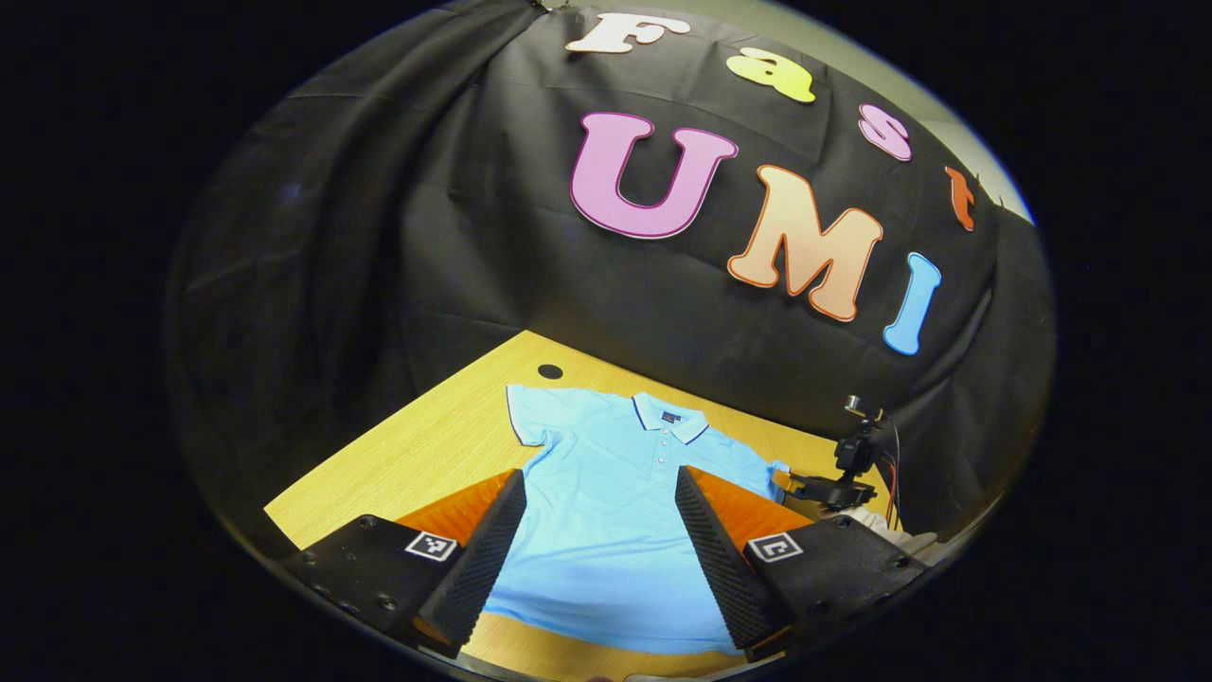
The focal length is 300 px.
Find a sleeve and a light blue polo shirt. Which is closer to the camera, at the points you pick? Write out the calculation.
Sleeve: pixel (544, 408), depth ≈ 51.2 cm
Light blue polo shirt: pixel (608, 448), depth ≈ 46.2 cm
Compare the depths: 46.2 < 51.2
Closer to the camera: light blue polo shirt
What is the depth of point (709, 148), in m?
0.459
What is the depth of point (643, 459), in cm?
45.6
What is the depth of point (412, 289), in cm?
68.8
